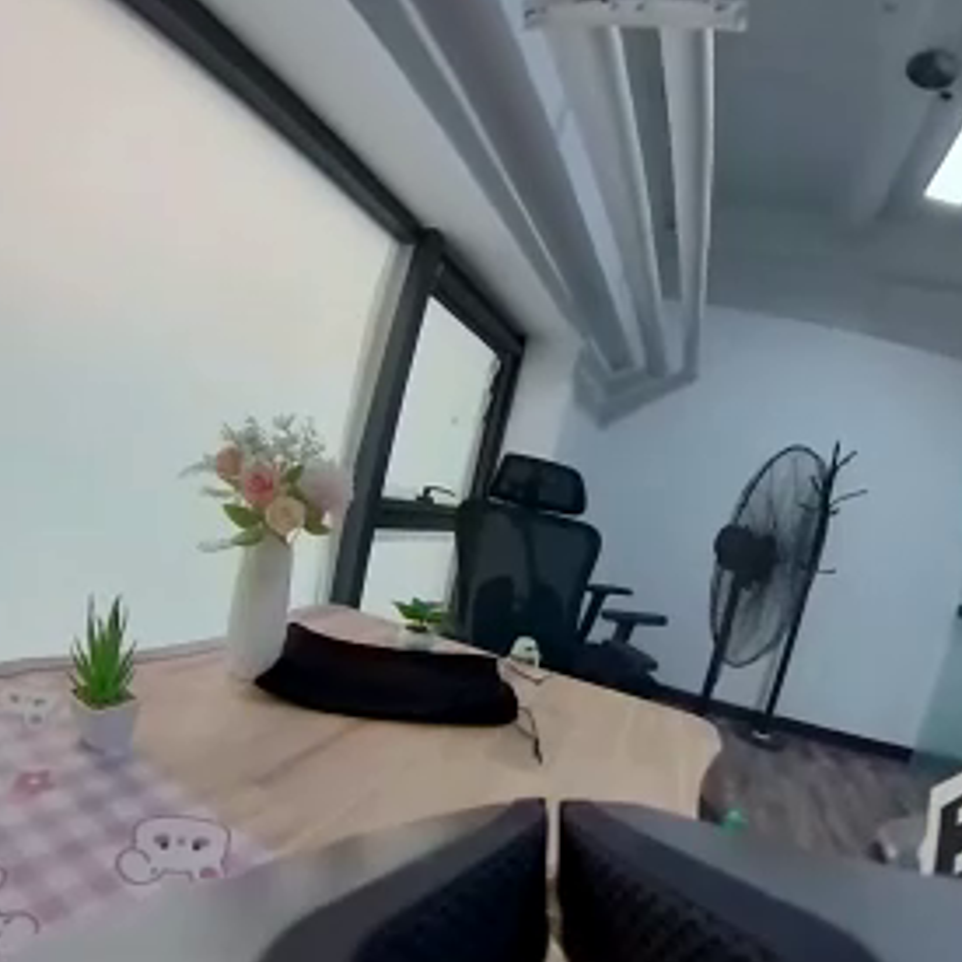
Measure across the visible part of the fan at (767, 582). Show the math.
Real size ≈ 34.5 cm
Opposite edges: (714, 564), (806, 596)
Apparent size = √((806 − 714)² + (596 − 564)²) = 97 px
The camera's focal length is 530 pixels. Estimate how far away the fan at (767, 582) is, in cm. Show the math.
Distance from the camera = focal length × real size / apparent size = 530 × 34.5 / 97 = 188.5 cm
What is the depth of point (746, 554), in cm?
178.2
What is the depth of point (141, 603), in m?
0.954
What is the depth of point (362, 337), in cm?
146.6
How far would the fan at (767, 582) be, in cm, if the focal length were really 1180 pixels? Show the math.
Distance from the camera = focal length × real size / apparent size = 1180 × 34.5 / 97 = 419.7 cm
